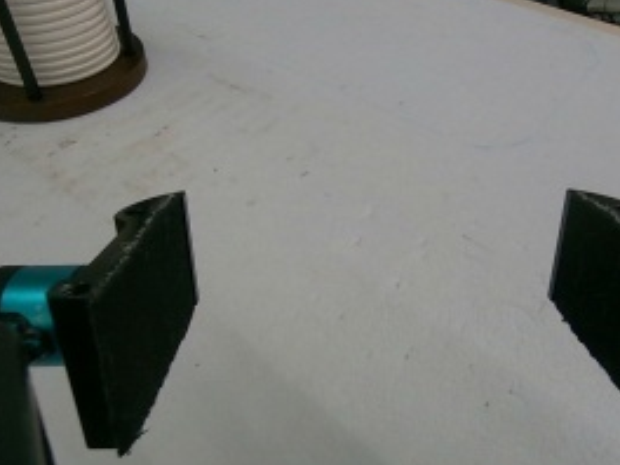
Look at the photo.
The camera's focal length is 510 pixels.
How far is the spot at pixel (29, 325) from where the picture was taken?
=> 8.1 centimeters from the camera.
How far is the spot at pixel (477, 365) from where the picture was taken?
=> 18.0 centimeters from the camera.
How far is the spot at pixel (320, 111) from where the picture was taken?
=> 29.8 centimeters from the camera.
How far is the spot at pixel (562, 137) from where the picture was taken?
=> 28.2 centimeters from the camera.
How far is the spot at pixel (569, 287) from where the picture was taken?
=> 10.6 centimeters from the camera.
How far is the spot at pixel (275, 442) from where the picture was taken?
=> 16.1 centimeters from the camera.
